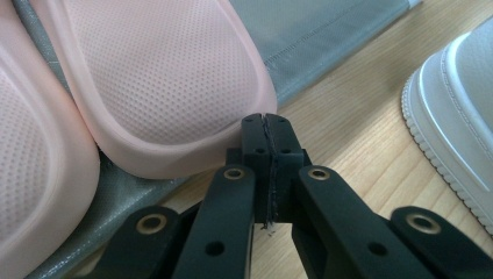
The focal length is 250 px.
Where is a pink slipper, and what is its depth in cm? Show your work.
Location: (169, 87)
Endpoints: (77, 105), (246, 30)
Size in pixels = √((246 - 77)² + (105 - 30)²) = 185 px
Physical size ≈ 8.6 cm
Depth = focal length × physical size / size in pixels = 250 × 8.6 / 185 = 11.6 cm
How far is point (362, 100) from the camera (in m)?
0.162
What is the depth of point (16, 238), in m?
0.084
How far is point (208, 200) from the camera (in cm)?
6.5
